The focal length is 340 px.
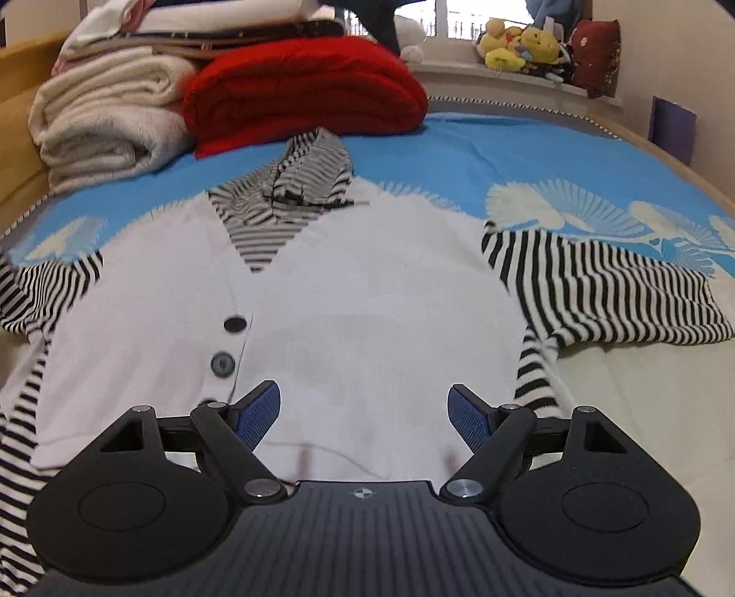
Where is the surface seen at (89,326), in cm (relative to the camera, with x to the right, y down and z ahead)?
(-29.7, 2.1, 28.5)

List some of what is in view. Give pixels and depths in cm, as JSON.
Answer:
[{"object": "cardigan", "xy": [368, 294], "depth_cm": 31.0}, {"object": "bed", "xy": [528, 152], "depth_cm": 64.6}]

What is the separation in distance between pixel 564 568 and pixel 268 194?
1.666ft

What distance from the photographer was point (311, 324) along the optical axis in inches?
11.21

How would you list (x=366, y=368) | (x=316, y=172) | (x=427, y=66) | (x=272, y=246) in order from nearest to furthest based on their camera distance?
(x=366, y=368), (x=272, y=246), (x=316, y=172), (x=427, y=66)

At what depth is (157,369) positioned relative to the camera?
0.256 meters

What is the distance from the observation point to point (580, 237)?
0.395 meters

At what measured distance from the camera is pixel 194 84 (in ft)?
1.957

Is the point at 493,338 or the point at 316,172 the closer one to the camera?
the point at 493,338

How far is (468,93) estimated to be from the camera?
1.034 meters

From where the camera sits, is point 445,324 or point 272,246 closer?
point 445,324

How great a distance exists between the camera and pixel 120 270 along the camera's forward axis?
35.5cm

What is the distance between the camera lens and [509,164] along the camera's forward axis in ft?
1.916

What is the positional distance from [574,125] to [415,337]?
1.143 meters

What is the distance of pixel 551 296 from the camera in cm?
29.8

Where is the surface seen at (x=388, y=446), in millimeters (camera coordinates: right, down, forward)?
(16, 89, 207)

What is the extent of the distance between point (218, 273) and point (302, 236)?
0.351 feet

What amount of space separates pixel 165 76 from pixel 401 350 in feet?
2.859
